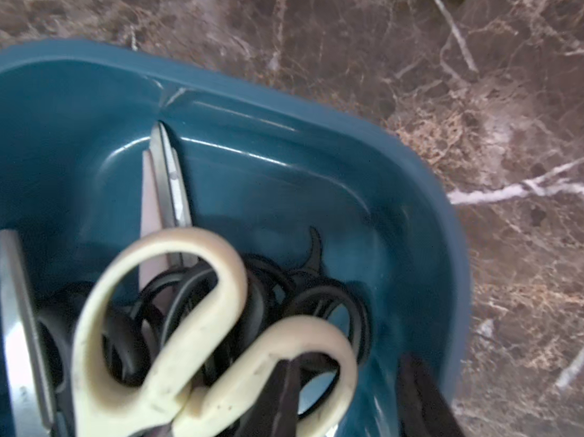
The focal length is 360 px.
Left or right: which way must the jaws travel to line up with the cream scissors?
left

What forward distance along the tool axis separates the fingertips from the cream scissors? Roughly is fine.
7 millimeters

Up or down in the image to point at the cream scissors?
down

